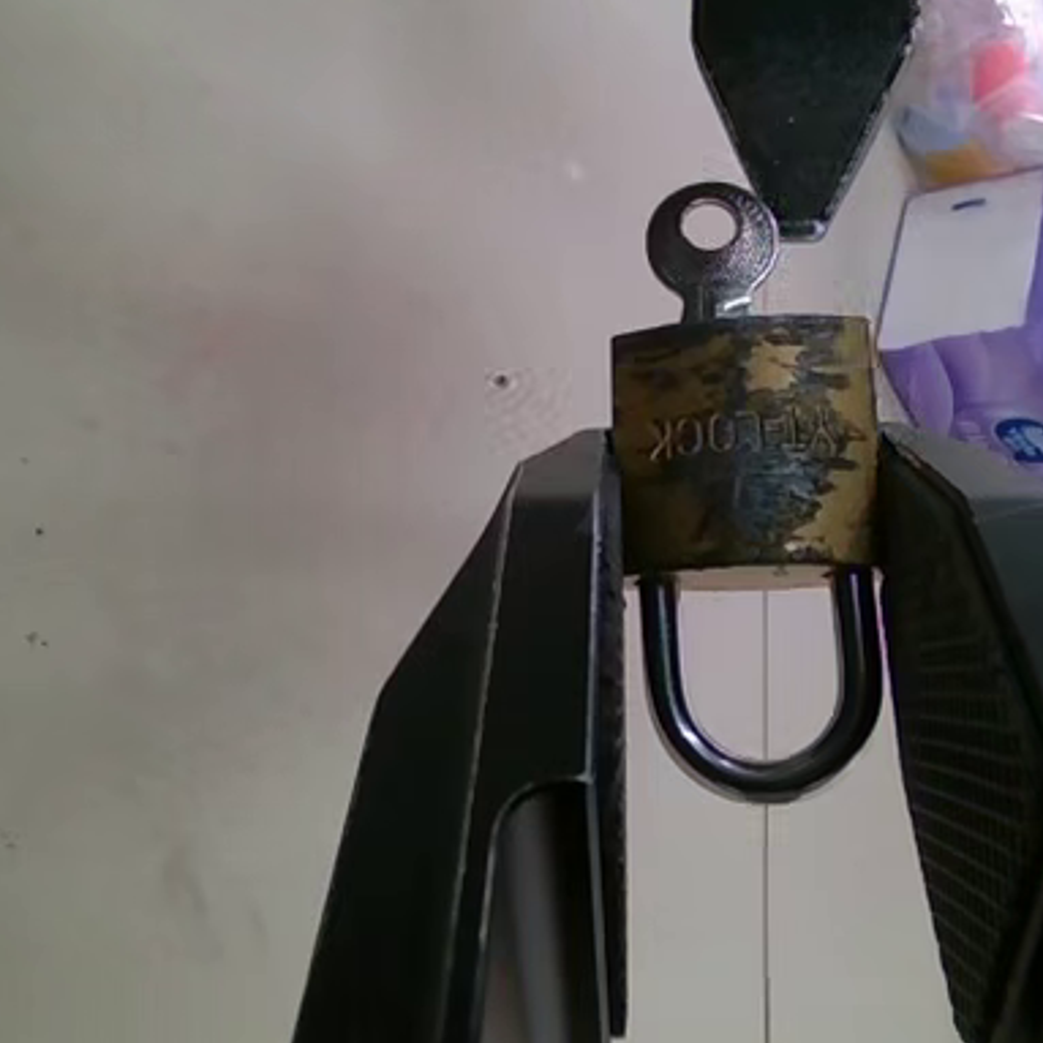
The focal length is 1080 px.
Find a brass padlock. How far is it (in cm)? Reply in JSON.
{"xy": [744, 412], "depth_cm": 9.2}
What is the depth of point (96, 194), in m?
0.17
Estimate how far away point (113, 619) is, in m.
0.16
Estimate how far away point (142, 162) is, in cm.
17.5
